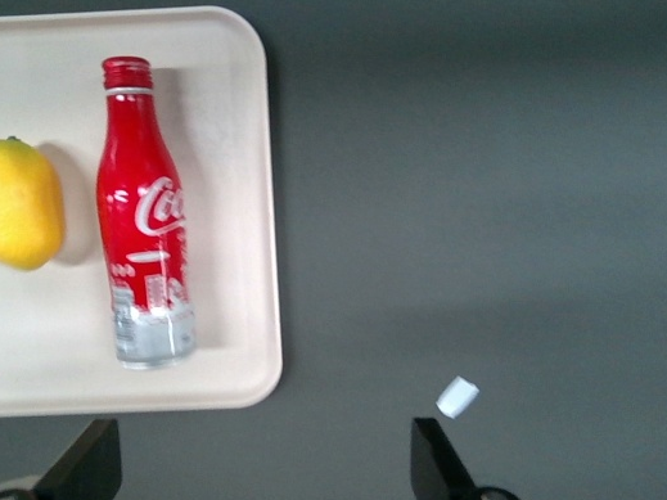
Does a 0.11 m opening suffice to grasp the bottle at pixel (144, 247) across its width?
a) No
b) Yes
b)
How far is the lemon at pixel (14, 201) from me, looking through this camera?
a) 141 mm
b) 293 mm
b)
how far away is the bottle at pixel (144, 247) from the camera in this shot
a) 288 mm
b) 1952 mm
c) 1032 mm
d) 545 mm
a)
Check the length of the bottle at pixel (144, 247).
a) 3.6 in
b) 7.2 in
b)
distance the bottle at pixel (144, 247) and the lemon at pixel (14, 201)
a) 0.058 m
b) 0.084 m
b)
